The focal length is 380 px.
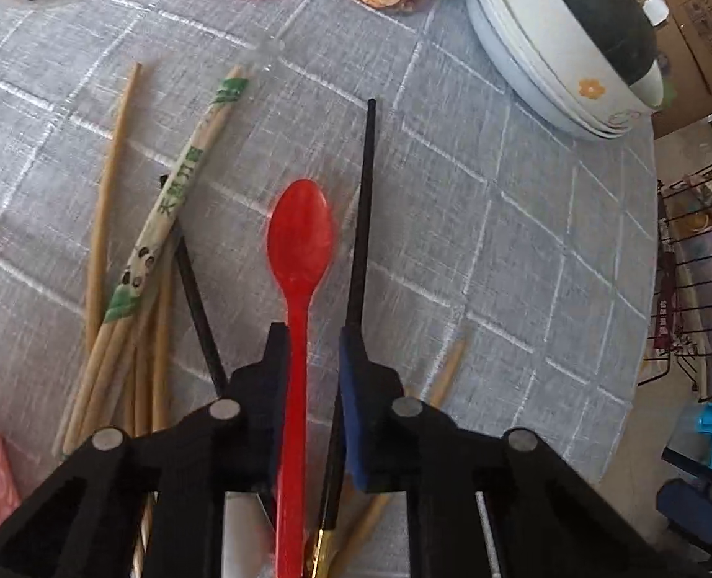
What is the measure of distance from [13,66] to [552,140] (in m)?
0.303

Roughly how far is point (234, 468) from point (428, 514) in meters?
0.038

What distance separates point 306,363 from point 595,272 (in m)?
0.194

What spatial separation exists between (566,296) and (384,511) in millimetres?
151

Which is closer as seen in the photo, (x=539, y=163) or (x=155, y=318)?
(x=155, y=318)

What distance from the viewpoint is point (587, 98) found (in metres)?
0.175

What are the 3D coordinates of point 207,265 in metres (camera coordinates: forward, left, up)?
(0.130, 0.053, 0.008)

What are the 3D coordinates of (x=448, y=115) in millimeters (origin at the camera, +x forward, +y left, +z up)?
(176, -49, 87)

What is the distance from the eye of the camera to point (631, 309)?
9.07 inches

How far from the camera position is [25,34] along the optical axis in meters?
0.096

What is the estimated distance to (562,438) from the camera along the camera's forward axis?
196 mm

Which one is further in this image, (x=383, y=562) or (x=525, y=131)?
(x=525, y=131)

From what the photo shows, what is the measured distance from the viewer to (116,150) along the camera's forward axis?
0.116 meters

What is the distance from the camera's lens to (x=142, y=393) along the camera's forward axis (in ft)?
0.378

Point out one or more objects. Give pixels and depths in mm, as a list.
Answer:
- grey checked tablecloth [485,235]: 178 mm
- red spoon [299,246]: 135 mm
- dark squash [603,10]: 134 mm

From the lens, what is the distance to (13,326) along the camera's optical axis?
0.099 m

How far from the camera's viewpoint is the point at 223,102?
0.440 feet

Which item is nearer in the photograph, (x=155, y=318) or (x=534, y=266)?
(x=155, y=318)
